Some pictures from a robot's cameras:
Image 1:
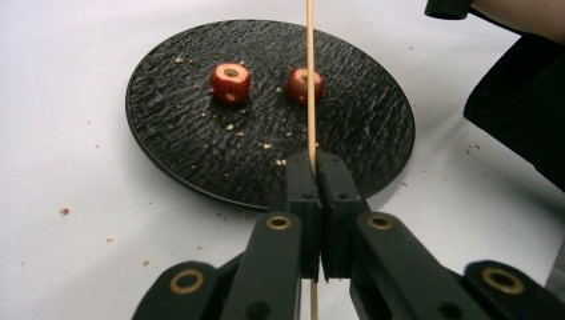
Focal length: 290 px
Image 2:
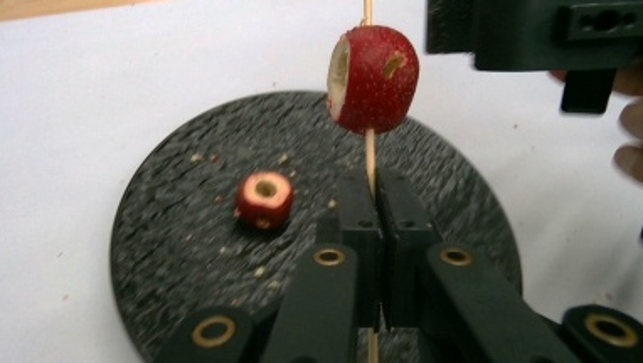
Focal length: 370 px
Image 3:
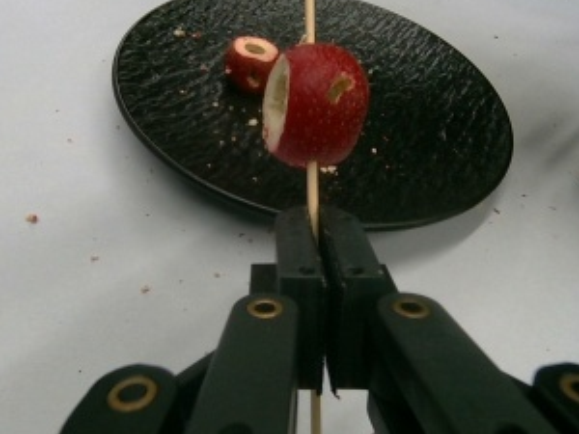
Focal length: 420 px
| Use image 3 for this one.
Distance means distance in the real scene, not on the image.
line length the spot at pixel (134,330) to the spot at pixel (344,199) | 9.5 cm |
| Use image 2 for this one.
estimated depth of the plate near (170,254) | 17.3 cm |
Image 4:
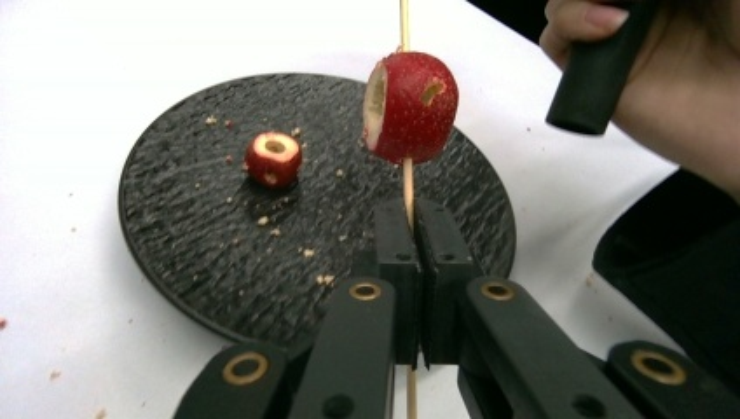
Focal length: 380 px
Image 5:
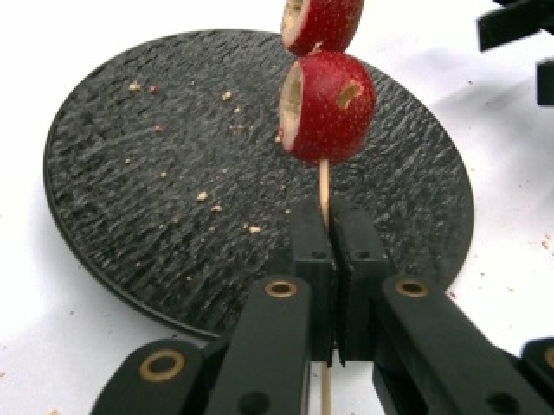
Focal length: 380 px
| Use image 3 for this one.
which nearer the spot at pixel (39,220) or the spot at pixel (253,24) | The spot at pixel (39,220) |
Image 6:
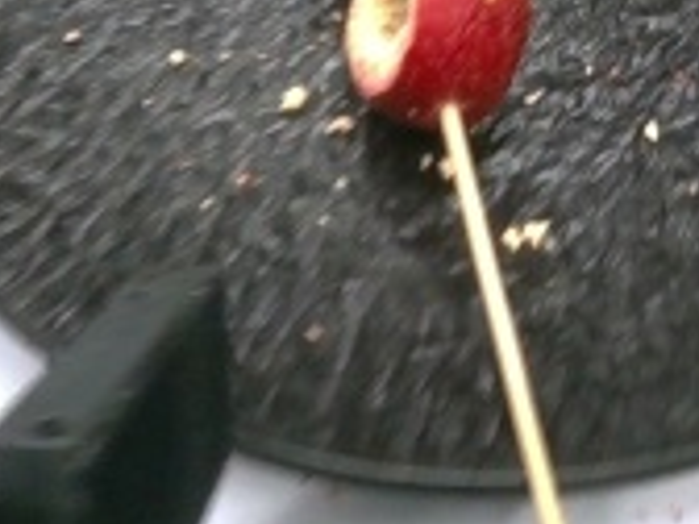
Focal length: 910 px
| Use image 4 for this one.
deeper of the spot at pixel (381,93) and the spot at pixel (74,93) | The spot at pixel (74,93) |
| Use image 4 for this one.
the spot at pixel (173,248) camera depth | 16.2 cm |
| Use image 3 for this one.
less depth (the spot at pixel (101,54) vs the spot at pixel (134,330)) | The spot at pixel (134,330) |
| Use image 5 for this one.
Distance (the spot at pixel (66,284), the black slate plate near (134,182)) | 5.0 cm |
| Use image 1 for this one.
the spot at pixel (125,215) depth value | 16.2 cm |
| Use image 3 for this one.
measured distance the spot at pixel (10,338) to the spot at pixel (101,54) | 17.3 cm |
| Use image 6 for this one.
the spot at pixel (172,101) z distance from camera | 15.4 cm |
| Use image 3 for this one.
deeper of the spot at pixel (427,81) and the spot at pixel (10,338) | The spot at pixel (427,81) |
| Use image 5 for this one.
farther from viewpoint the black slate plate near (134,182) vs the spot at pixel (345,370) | The black slate plate near (134,182) |
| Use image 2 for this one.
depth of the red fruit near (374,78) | 8.5 cm |
